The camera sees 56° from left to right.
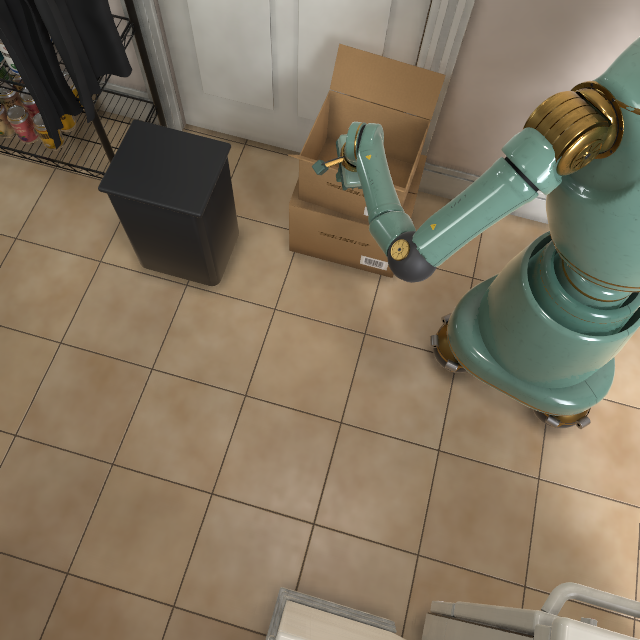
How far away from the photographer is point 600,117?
0.904 meters

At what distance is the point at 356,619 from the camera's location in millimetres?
1473

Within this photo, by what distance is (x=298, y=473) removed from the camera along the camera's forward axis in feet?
5.747

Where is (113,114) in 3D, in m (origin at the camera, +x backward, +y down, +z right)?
(-2.241, -0.762, -0.766)

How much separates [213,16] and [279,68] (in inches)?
9.44

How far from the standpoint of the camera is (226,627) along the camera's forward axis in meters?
1.586

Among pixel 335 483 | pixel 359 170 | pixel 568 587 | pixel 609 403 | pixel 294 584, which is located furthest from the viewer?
pixel 609 403

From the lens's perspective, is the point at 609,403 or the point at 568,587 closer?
the point at 568,587

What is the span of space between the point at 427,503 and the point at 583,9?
1.332 m

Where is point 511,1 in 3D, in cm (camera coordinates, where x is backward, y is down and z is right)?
(-145.2, -76.5, 46.0)

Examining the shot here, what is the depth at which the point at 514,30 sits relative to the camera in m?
1.518

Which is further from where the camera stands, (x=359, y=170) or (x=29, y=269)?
(x=29, y=269)

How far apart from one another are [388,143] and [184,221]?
0.659 meters

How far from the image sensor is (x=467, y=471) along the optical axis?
177.5 centimetres

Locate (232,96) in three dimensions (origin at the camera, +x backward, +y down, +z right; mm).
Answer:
(-2017, -746, -292)

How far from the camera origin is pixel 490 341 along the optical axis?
5.309ft

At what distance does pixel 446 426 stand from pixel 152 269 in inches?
41.80

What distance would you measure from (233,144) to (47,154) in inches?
26.00

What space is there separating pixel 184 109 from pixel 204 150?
0.602m

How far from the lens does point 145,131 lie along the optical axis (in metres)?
1.671

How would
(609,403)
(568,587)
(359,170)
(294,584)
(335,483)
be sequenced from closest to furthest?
(568,587) → (359,170) → (294,584) → (335,483) → (609,403)

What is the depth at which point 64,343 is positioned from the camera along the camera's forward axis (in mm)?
1879
